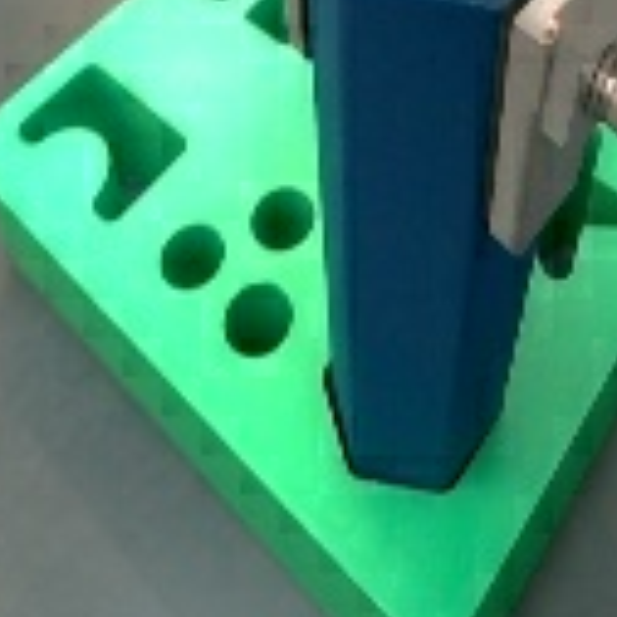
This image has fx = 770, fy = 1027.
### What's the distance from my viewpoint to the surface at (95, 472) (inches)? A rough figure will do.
11 in

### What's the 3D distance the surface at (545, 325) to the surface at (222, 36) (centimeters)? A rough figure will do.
16 cm

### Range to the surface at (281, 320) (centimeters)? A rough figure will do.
25 cm

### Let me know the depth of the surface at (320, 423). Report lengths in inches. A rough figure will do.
9 in

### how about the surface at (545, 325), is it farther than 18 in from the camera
no

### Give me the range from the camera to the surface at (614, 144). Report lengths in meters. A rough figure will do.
0.25 m

